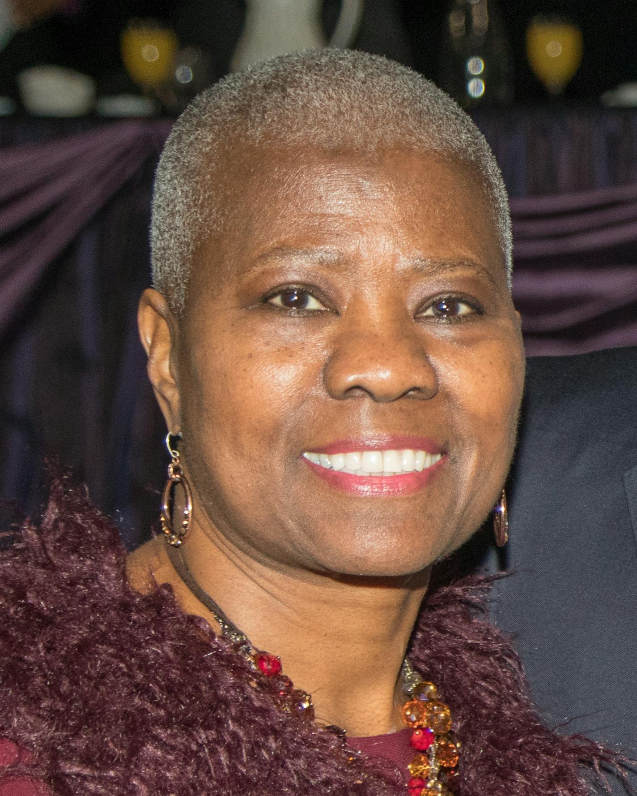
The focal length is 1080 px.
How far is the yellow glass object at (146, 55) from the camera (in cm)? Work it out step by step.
Edges: (148, 23), (148, 88)
Real size ~ 17.3 cm
Size in pixels = 88 - 23 = 65 px
Depth = focal length * real size / size in pixels = 1080 * 17.3 / 65 = 287.4 cm
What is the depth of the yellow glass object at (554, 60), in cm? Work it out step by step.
Edges: (554, 16), (554, 94)
Real size ~ 21.9 cm
Size in pixels = 94 - 16 = 78 px
Depth = focal length * real size / size in pixels = 1080 * 21.9 / 78 = 303.2 cm
